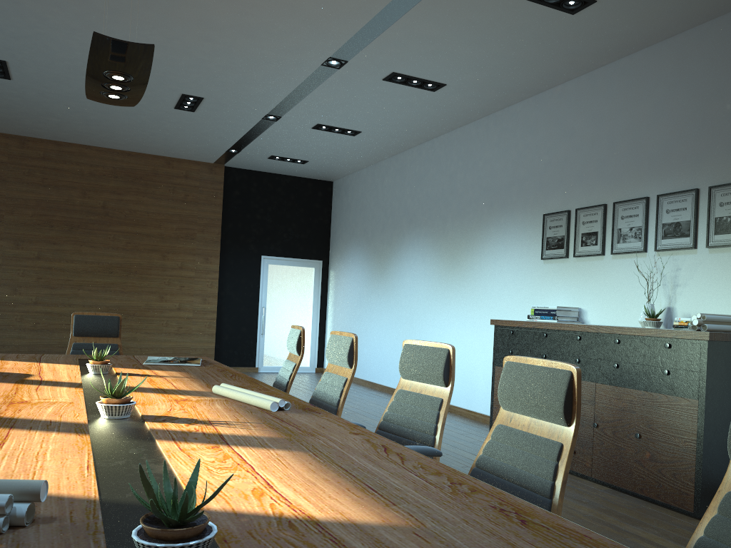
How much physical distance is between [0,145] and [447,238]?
7.07 metres

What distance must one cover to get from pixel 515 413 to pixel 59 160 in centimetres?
990

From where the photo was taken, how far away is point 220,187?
442 inches

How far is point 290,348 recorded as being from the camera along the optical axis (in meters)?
4.60

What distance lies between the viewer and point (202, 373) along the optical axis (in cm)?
409

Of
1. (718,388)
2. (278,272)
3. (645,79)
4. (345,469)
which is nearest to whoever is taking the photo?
(345,469)

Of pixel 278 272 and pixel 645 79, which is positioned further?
pixel 278 272

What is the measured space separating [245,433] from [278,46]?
15.5ft

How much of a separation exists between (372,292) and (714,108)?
6.18 meters

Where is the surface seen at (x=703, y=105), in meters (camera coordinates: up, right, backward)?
(1.58, 2.71, -5.07)

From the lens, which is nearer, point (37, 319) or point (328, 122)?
point (328, 122)

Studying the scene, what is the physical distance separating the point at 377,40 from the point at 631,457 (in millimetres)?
4122

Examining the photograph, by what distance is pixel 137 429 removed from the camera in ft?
7.40

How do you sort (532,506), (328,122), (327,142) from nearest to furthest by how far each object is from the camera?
(532,506)
(328,122)
(327,142)

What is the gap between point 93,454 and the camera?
1871 mm

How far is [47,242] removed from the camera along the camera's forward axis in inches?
397

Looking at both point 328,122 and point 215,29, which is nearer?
point 215,29

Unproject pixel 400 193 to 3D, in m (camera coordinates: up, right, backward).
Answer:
(1.69, 0.53, -9.72)

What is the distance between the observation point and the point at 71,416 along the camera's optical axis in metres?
2.43

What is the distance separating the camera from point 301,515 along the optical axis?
1.41 metres

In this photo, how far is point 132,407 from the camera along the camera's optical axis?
8.11ft

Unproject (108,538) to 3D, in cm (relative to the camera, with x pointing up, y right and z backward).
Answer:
(-46, -50, -123)

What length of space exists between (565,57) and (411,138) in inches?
129
